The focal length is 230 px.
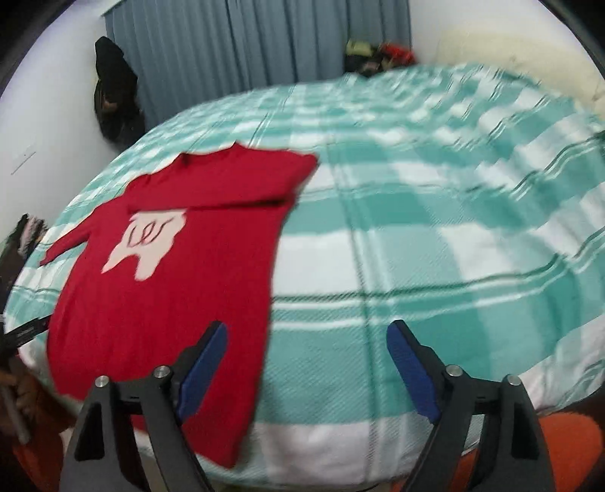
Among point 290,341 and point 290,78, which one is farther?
point 290,78

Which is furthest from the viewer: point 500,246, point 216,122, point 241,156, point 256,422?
point 216,122

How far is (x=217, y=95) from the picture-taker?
6.039 ft

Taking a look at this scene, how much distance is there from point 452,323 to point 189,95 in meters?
2.79

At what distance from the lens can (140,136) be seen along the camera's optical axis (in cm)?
175.5

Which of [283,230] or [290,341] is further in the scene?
[283,230]

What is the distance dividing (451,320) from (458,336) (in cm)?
1.4

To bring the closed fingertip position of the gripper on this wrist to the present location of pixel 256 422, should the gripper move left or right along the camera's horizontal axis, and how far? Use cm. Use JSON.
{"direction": "left", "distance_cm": 3.4}

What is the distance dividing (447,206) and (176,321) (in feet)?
1.04

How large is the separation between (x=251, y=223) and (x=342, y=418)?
20.4 cm

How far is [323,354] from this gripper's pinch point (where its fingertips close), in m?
0.04

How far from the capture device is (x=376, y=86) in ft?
3.33

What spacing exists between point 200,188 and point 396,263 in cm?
30.0

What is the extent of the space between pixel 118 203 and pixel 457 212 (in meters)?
0.58

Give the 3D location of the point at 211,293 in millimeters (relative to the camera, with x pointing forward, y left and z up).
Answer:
(183, 79, -28)

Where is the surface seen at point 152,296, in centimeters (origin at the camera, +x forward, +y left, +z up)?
(17.9, 14.2, -3.4)

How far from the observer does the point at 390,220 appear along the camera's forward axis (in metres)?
0.23

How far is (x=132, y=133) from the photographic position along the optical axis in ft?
5.42

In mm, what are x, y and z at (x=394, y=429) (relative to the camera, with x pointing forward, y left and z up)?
(115, -58, -112)

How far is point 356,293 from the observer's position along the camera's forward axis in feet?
0.59

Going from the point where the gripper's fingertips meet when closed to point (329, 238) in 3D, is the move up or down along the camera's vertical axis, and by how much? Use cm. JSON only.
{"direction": "up", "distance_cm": 5.7}

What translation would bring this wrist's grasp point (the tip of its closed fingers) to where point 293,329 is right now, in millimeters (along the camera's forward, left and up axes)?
(34, 10, -13)

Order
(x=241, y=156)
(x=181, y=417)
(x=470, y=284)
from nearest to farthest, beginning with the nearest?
1. (x=181, y=417)
2. (x=470, y=284)
3. (x=241, y=156)

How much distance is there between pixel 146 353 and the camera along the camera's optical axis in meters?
0.14

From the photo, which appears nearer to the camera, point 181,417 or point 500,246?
point 181,417

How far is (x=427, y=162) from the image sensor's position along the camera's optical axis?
333 mm

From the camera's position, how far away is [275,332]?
0.16 m
